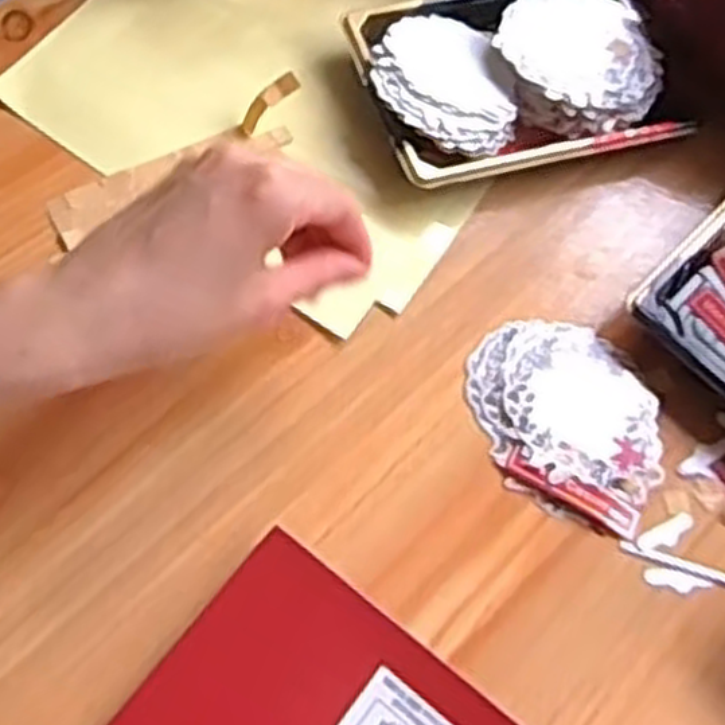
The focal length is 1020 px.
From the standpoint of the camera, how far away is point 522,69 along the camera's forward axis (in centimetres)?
52.5

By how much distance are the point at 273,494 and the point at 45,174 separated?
189 millimetres

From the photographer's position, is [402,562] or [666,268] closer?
[402,562]

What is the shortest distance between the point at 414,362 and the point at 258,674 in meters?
0.156

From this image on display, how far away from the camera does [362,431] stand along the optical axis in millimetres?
465

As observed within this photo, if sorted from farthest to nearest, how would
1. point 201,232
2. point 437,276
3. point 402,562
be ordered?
1. point 437,276
2. point 402,562
3. point 201,232

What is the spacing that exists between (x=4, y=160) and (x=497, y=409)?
26.1 centimetres

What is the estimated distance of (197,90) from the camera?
0.510 metres

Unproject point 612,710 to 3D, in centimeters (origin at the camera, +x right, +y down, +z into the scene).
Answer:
(9.4, 13.2, 44.4)

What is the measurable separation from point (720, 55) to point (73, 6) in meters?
0.338

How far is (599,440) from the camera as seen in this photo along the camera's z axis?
483mm

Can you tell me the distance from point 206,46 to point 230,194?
195 mm

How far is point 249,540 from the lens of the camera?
43.3 cm

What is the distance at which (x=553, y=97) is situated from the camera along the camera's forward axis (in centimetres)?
52.3

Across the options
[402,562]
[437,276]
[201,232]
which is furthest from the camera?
[437,276]

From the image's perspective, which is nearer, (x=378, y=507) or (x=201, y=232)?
(x=201, y=232)

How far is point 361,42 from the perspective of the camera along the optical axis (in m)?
0.518

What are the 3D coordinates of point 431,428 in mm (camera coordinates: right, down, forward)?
(28, 27, 472)

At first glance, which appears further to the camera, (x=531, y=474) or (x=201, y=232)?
(x=531, y=474)

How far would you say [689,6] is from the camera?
0.528 metres

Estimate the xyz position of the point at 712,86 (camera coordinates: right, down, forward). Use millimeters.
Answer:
(177, -143, 538)

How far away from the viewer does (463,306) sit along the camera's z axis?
1.636 feet

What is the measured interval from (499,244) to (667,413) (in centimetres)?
10.7
